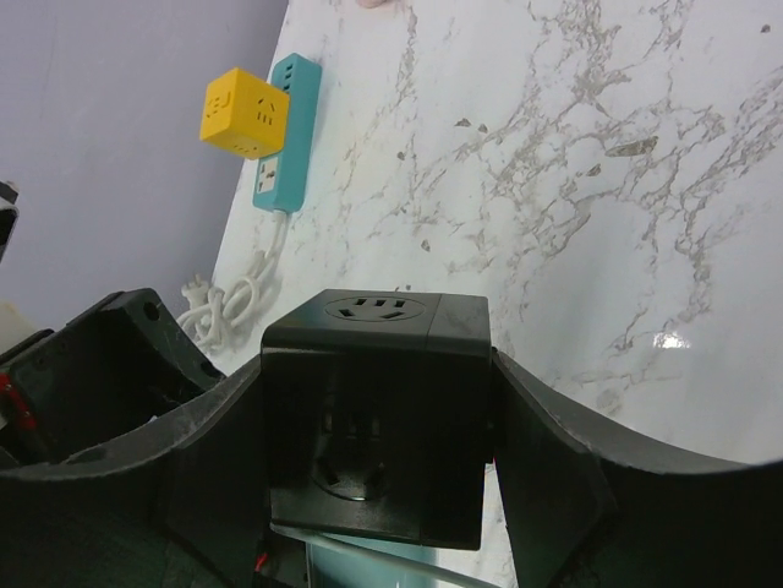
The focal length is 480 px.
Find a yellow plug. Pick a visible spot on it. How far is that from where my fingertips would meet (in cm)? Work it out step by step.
Where the fingertips would meet: at (383, 362), depth: about 14.9 cm
Yellow plug: at (246, 110), depth: about 43.7 cm
Ahead = object depth - fingertip depth = 43.7 - 14.9 = 28.8 cm
Right of the fingertips: about -12.9 cm
Down from the fingertips: about -19.0 cm
Straight-line distance = sqrt(ahead^2 + right^2 + down^2) = sqrt(28.8^2 + (-12.9)^2 + (-19.0)^2) = 36.8 cm
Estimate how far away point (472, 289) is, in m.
0.316
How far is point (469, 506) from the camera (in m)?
0.119
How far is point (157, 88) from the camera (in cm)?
56.3
